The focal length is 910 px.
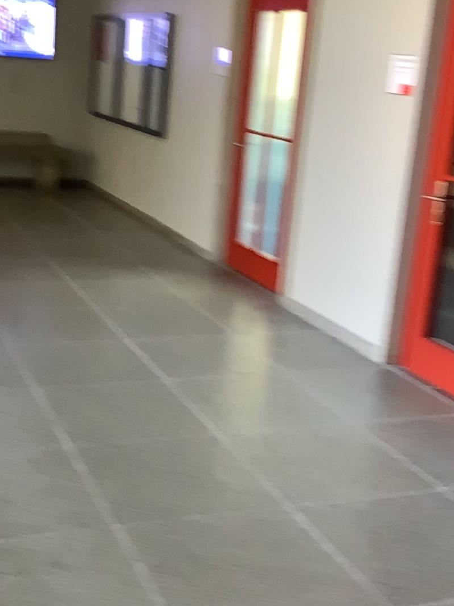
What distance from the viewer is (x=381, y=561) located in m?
3.16

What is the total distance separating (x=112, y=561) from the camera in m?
2.95

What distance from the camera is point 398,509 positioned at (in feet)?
11.6

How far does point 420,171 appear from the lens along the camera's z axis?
15.9 feet

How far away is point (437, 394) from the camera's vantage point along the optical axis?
4.76 meters

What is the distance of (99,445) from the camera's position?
379 centimetres

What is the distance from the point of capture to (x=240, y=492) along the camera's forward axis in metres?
3.52

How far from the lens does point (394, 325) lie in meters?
5.02

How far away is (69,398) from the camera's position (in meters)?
4.23
